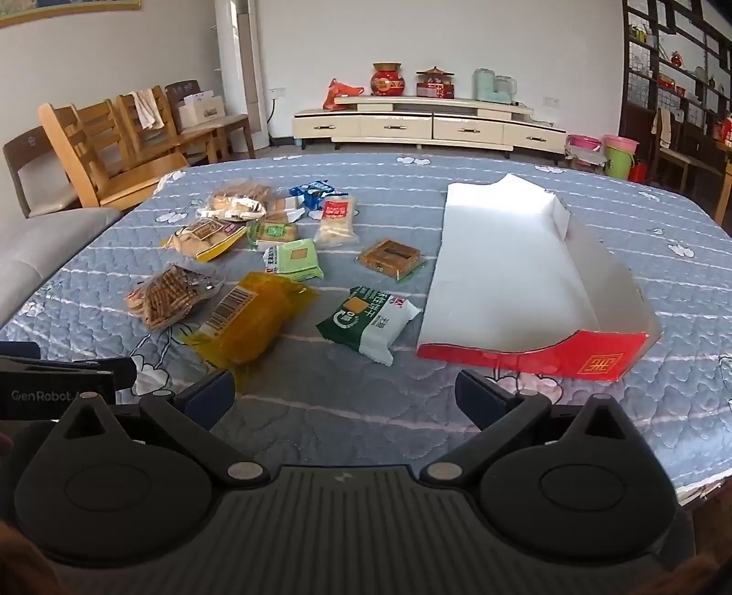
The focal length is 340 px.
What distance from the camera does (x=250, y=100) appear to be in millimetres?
2261

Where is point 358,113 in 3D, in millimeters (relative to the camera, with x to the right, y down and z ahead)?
(52, -1326, 2254)

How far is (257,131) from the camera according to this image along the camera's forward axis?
2.47 m

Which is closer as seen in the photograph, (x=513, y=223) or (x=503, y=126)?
(x=513, y=223)

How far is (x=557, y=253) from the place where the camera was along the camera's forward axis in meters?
0.30

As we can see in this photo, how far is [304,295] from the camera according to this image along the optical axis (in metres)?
0.26

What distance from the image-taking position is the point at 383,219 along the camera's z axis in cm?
37.4

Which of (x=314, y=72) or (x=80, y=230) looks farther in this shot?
(x=314, y=72)

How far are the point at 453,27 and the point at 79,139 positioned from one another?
236.5 centimetres

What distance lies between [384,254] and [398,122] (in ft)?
7.45

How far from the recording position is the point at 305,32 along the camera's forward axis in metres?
2.04

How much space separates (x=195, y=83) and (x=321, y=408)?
2.54m

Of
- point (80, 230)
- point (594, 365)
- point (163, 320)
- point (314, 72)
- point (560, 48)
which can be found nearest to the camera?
point (594, 365)

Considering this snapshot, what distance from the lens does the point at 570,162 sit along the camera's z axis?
5.333 feet

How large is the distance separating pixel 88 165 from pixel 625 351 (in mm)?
1565

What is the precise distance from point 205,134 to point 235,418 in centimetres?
206.9

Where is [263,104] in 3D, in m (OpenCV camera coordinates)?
(-0.712, -1.547, 2.404)

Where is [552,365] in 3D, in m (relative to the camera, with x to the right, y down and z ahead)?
(0.125, 0.043, 0.185)

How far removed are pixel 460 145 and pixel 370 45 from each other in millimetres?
1013

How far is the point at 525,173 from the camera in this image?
49.2cm

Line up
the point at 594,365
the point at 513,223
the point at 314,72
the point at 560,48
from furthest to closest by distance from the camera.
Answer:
the point at 314,72
the point at 560,48
the point at 513,223
the point at 594,365

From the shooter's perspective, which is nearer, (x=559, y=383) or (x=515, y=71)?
(x=559, y=383)

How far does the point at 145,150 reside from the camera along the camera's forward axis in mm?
1590
